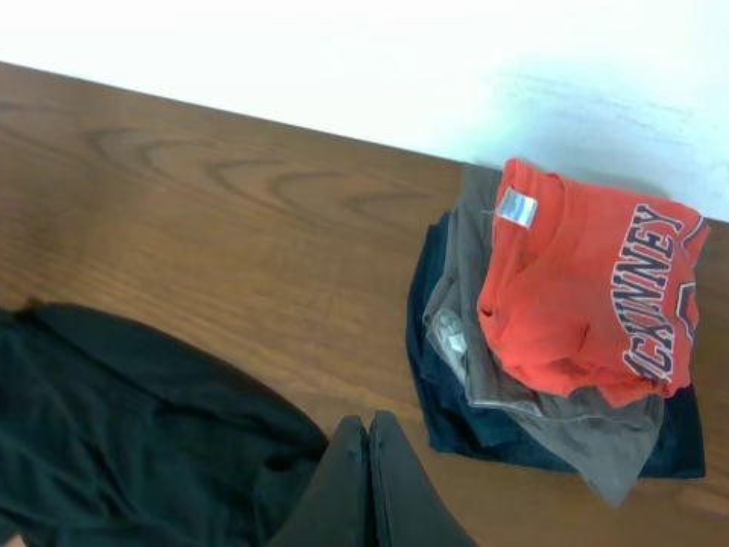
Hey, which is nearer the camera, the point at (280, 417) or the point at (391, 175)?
The point at (280, 417)

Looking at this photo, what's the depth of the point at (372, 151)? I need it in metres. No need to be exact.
0.68 m

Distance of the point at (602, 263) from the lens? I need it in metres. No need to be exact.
0.44 m

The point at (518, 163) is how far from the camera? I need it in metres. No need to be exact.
0.51 m

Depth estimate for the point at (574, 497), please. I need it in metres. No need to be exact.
0.48 m

